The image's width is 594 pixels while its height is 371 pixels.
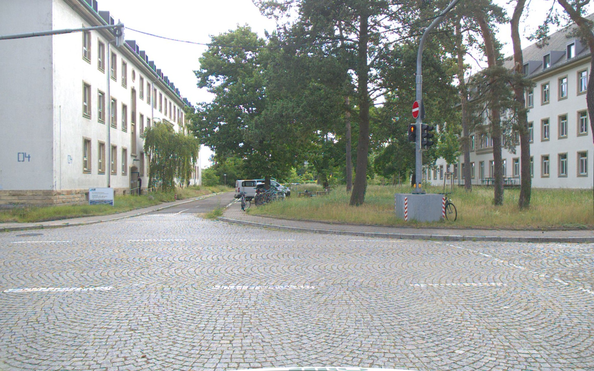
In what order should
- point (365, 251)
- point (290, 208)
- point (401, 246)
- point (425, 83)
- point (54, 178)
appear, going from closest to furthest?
point (365, 251), point (401, 246), point (425, 83), point (290, 208), point (54, 178)

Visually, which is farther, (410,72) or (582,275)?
(410,72)

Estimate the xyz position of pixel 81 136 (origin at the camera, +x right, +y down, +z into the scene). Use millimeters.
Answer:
(-13981, -2794, 31706)

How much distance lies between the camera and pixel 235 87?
114 feet

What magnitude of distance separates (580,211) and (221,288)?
14859mm

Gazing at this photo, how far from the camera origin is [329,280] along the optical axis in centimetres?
799

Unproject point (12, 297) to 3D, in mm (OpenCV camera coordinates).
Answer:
(-3928, 1482, 6773)

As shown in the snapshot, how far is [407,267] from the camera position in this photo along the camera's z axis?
904cm

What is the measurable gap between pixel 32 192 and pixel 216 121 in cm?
1426

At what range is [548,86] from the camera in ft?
164

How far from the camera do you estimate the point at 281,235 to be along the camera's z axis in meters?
15.1

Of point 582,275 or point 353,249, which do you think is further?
point 353,249

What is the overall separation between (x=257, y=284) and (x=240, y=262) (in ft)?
6.78

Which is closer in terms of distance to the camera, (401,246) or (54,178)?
(401,246)

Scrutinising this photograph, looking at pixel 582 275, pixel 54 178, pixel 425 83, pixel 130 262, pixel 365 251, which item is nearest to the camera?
pixel 582 275

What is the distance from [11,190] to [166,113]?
33.6 m

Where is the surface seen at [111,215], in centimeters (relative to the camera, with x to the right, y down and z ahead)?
(-953, 159, 2504)

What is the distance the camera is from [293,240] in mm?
13523

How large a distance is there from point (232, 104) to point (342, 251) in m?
25.0

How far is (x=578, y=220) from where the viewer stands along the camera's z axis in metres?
16.7

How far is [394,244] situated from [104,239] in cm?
782

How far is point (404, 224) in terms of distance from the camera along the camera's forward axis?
675 inches

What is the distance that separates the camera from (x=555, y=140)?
4879 cm
